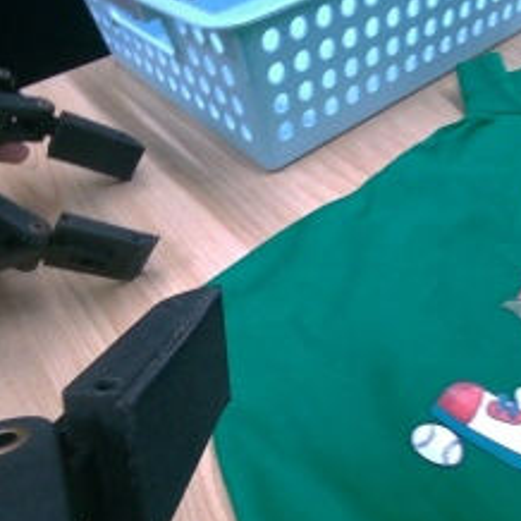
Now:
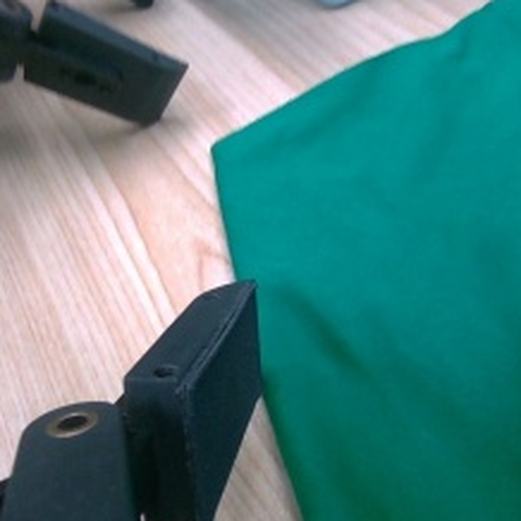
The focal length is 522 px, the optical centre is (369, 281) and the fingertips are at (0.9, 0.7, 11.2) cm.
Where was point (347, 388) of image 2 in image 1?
[280, 476]
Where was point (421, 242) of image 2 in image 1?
[332, 366]
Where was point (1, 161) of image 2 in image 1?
[26, 316]
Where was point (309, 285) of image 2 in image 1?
[255, 406]
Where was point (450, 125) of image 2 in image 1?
[357, 270]
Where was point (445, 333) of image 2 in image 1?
[344, 432]
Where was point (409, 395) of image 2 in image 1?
[320, 477]
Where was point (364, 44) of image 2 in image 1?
[297, 202]
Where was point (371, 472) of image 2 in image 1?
out of view
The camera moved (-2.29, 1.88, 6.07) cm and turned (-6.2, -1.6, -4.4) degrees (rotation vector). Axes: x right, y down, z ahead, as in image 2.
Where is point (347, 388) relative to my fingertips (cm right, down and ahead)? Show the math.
In image 1: (280, 476)
Lens distortion: small
With the camera's turn undone = (280, 476) rotated by (6.2, 1.6, 4.4) degrees = (286, 407)
Parallax in x = 286 - 347 = -61 px
Pixels from centre = 286 - 369 = -83 px
Depth = (focal length · move right - pixels from centre · move ahead) / parallax = (522 · (-2.29) - (-83) · 6.07) / (-61) = (-1195.38 - (-503.81)) / (-61) = -691.57 / (-61) = 11.3 cm
Right of the camera = (x - centre x) · depth / focal length = (347 - 369) · 11.3 / 522 = -0.5 cm
Down from the camera = (y - centre y) · depth / focal length = (388 - 281) · 11.3 / 522 = 2.3 cm
From the fingertips = (right, down, depth) - fingertips = (-0.5, 2.3, 11.3) - (0.9, 0.7, 11.2) = (-1.4, 1.6, 0.1) cm
If I closed now, would that point be between the fingertips? maybe
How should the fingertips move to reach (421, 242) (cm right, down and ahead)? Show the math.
In image 1: (332, 366)
Lens distortion: small
With the camera's turn undone = (332, 366) rotated by (6.2, 1.6, 4.4) degrees = (343, 306)
Parallax in x = 343 - 421 = -78 px
Pixels from centre = 343 - 369 = -26 px
Depth = (focal length · move right - pixels from centre · move ahead) / parallax = (522 · (-2.29) - (-26) · 6.07) / (-78) = (-1195.38 - (-157.82)) / (-78) = -1037.56 / (-78) = 13.3 cm
Right of the camera = (x - centre x) · depth / focal length = (421 - 369) · 13.3 / 522 = 1.3 cm
Down from the camera = (y - centre y) · depth / focal length = (242 - 281) · 13.3 / 522 = -1.0 cm
From the fingertips = (right, down, depth) - fingertips = (1.3, -1.0, 13.3) - (0.9, 0.7, 11.2) = (0.4, -1.7, 2.1) cm
If I closed now, would that point be between the fingertips? no
